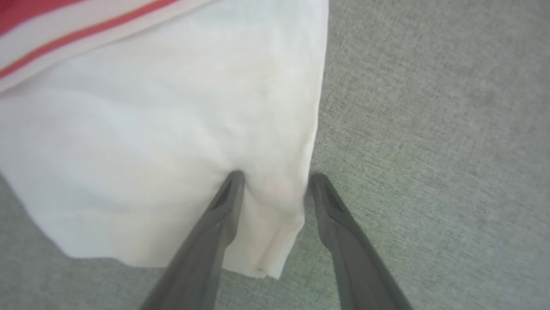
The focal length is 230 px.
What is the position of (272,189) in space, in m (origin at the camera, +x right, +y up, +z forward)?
(-0.001, -0.015, 0.099)

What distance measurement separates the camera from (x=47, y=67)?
87 millimetres

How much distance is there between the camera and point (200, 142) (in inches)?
3.74

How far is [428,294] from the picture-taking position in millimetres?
102

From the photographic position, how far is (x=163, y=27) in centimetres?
9.0

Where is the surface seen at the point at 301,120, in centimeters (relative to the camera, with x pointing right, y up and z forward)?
(1.1, 1.5, 9.7)

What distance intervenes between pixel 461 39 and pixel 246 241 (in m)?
0.13

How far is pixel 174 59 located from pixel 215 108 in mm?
25

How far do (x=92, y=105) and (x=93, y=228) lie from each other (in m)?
0.05

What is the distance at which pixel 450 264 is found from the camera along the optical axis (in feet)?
0.34

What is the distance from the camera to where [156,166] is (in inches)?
3.71

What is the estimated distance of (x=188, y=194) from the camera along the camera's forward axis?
3.79 inches

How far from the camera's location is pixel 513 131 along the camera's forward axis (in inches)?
3.94

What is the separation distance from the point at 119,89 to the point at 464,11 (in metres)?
0.15

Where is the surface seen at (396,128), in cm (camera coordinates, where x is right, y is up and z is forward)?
(5.0, 1.1, 9.5)

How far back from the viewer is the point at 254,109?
3.75 inches

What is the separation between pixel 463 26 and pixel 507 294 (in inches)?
4.99

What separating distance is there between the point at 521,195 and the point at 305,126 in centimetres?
10.5
